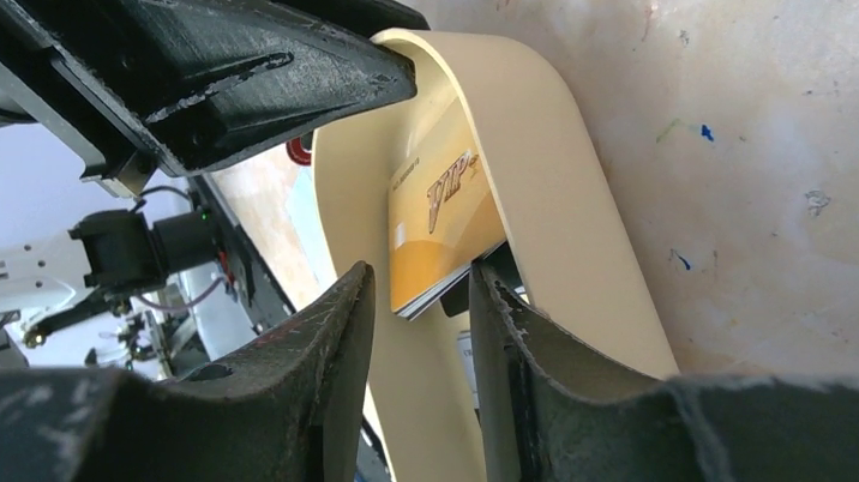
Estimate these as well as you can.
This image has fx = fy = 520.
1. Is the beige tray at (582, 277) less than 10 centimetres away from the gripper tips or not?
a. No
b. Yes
b
